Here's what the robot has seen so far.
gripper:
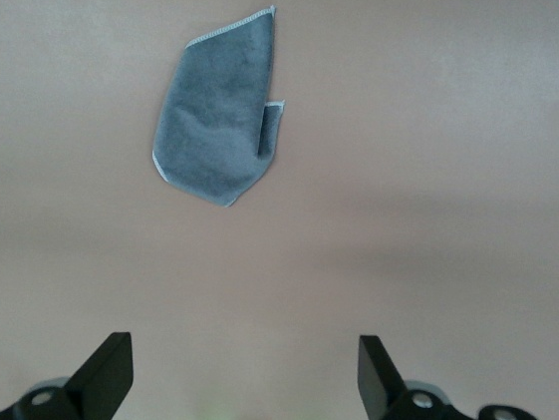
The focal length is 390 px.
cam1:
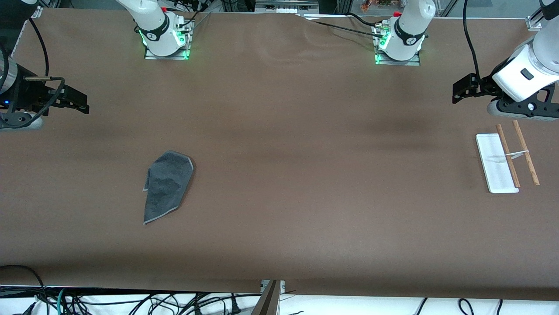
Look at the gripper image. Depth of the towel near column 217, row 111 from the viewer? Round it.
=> 55 cm
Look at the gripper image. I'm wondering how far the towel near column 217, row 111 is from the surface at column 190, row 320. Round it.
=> 34 cm
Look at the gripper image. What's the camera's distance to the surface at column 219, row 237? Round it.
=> 61 cm
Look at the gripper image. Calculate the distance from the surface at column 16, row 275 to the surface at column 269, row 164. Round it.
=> 45 cm
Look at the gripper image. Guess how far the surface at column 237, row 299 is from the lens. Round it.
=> 64 cm
